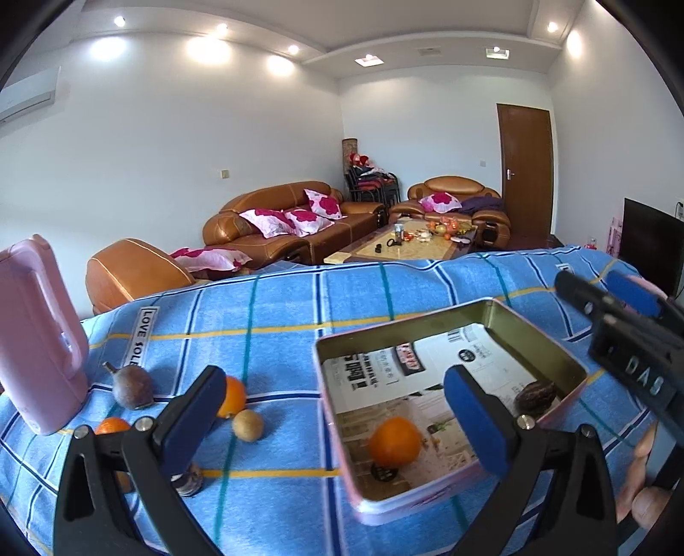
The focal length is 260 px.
* **less depth (the point at (470, 130) vs the point at (155, 109)):** The point at (155, 109).
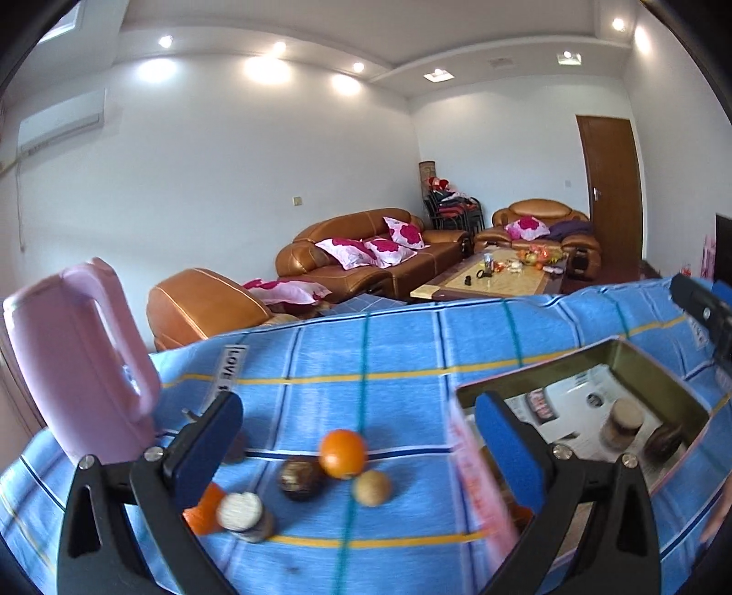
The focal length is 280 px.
* **less depth (the point at (371, 533) vs the point at (449, 92)):** The point at (371, 533).
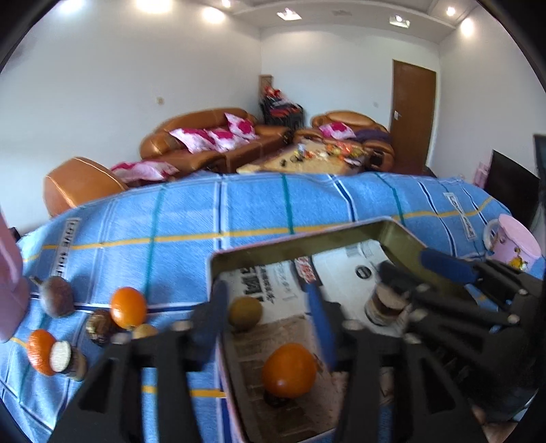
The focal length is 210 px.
* **less depth (the point at (267, 365) vs the point at (420, 106)):** The point at (267, 365).
